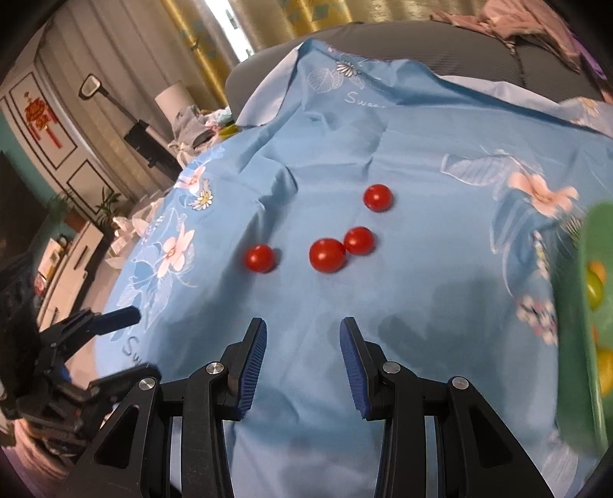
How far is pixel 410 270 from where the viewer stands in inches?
7.29

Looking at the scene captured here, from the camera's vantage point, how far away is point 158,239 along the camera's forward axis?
356 millimetres

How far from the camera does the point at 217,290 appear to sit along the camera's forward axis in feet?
0.679

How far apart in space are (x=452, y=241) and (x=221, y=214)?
290 mm

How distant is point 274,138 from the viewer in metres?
0.419

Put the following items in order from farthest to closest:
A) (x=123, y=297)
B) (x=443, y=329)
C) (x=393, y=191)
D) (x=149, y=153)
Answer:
(x=149, y=153) > (x=123, y=297) > (x=393, y=191) > (x=443, y=329)

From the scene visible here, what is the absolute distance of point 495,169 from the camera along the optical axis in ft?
0.575

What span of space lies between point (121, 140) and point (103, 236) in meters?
0.829

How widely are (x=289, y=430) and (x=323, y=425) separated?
23 mm

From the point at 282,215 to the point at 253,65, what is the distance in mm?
520

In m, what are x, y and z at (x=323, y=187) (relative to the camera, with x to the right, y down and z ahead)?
(0.022, -0.091, 0.277)

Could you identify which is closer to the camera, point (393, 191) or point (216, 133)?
point (393, 191)

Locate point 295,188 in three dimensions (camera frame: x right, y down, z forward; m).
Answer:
(-0.012, -0.094, 0.291)

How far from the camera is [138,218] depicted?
2.057 ft

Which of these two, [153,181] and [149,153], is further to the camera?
[153,181]

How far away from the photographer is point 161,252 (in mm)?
332

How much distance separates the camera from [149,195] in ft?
5.817

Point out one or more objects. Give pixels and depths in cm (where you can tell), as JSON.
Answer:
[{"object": "lone tomato", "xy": [261, 259], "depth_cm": 22.6}, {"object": "green bowl", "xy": [598, 245]}]
